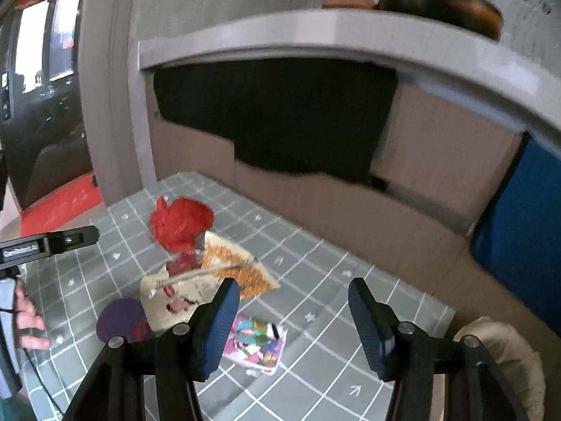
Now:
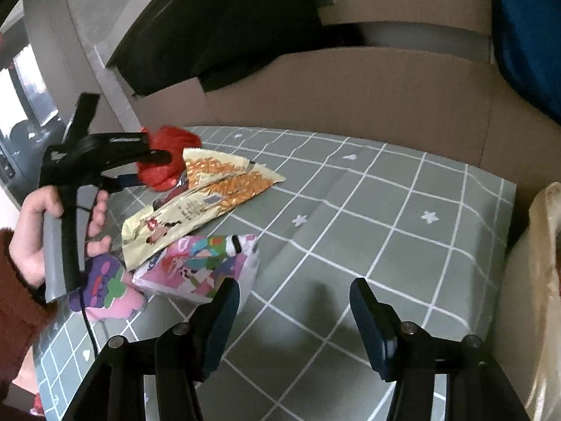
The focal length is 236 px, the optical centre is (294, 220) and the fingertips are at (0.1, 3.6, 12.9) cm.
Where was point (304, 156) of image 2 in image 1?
[313, 263]
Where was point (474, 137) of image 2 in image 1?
[436, 277]
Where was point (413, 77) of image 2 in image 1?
[410, 230]
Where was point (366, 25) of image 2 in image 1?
[396, 184]
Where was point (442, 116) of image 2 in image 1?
[419, 260]
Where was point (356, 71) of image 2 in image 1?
[373, 211]
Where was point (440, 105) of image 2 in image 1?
[420, 253]
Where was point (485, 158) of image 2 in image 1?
[439, 291]
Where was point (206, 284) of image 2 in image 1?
[256, 355]
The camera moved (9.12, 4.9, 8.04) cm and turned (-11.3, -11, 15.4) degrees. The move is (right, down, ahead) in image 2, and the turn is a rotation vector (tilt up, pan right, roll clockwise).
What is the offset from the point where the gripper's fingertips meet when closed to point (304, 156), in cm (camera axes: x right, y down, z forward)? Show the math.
In image 1: (313, 263)
Lens distortion: small
Without the rotation = (313, 263) rotated by (11.3, 11, -15.4) degrees = (364, 204)
Disparity in x = 364 - 304 = 60 px
Pixels from centre = 364 - 294 = 70 px
Depth = (focal length * move right - pixels from centre * move ahead) / disparity = (236 * 9.12 - 70 * 8.04) / 60 = (2152.32 - 562.8) / 60 = 1589.52 / 60 = 26.5 cm
Right of the camera = (x - centre x) * depth / focal length = (304 - 294) * 26.5 / 236 = 1.1 cm
Down from the camera = (y - centre y) * depth / focal length = (156 - 220) * 26.5 / 236 = -7.2 cm
Offset = (right, down, depth) - fingertips = (1.1, -7.2, 26.5) - (0.1, 3.6, 12.9) = (1.0, -10.8, 13.6) cm
Between the fingers? no
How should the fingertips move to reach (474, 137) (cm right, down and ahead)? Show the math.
In image 1: (436, 277)
Lens distortion: too large to triangulate
Estimated depth: about 17.6 cm
Right of the camera: about 18.3 cm
Down from the camera: about -8.4 cm
Offset = (right, down, depth) - fingertips = (18.3, -8.4, 17.6) - (0.1, 3.6, 12.9) = (18.2, -12.0, 4.7) cm
Between the fingers? no
